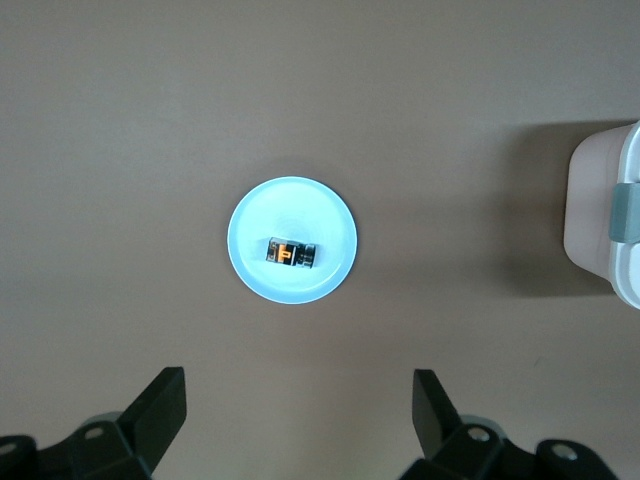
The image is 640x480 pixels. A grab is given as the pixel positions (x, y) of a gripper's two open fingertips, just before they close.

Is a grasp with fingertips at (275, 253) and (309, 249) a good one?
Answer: No

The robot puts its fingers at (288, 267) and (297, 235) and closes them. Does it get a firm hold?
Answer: Yes

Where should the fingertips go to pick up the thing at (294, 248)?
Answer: [[289, 267], [294, 234]]

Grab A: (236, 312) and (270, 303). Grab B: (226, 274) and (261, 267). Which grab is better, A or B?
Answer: B

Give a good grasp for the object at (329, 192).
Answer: [[274, 309], [286, 278]]

